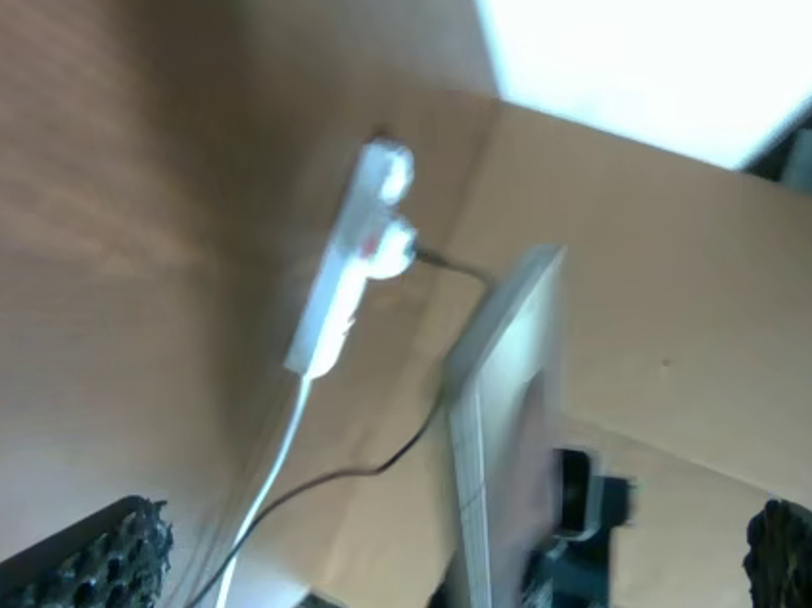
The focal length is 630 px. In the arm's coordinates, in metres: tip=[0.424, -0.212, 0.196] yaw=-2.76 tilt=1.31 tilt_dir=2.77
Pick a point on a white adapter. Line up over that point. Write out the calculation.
White adapter: pixel (369, 252)
Where the gripper would land: left of the image
Offset right in the image ≈ 0.193 m
Offset up in the image ≈ -0.351 m
Image right, in the arm's axes = (cos(yaw), sin(yaw)) = (cos(-2.76), sin(-2.76)) = (-0.928, -0.372)
Image up, in the arm's axes = (-sin(yaw), cos(yaw)) = (0.372, -0.928)
Move = offset right × image right + offset up × image up = 0.193 × (-0.928, -0.372) + (-0.351) × (0.372, -0.928) = (-0.310, 0.254) m
Target = tip + move = (0.424, -0.212) + (-0.310, 0.254) = (0.114, 0.042) m
Length of the move = √((-0.310)² + 0.254²) = 0.401 m
Lined up to begin with (within 0.02 m)? 0.401 ≥ 0.02, so no
